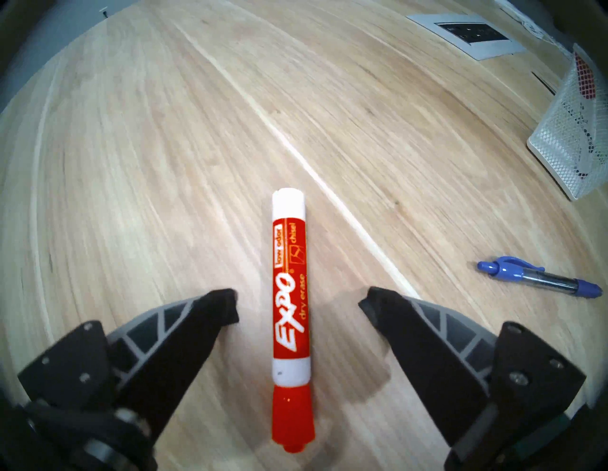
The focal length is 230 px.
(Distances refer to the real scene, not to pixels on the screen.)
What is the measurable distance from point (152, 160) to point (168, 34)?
0.220 meters

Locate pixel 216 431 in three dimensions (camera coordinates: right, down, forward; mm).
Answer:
(-40, 92, 92)

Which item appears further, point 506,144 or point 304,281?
point 506,144

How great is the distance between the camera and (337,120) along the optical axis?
16.6 centimetres

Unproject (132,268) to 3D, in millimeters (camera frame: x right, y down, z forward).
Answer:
(-97, 20, 121)

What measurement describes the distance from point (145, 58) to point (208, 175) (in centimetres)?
20.3

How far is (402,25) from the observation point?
24.1 centimetres

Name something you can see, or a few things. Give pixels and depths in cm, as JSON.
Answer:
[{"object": "orange-capped marker", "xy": [292, 316], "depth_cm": 10.0}]

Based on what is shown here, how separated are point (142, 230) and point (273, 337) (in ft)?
0.329

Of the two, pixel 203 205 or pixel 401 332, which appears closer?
pixel 401 332

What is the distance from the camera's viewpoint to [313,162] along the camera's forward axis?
0.492ft

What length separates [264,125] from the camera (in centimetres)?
16.3

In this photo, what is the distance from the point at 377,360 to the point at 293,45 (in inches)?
10.71

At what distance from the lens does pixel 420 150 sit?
0.156 metres

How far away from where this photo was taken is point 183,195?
140 millimetres

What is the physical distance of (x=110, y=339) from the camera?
0.200 ft

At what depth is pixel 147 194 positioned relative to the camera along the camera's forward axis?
140 millimetres

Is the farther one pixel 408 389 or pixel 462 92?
pixel 462 92
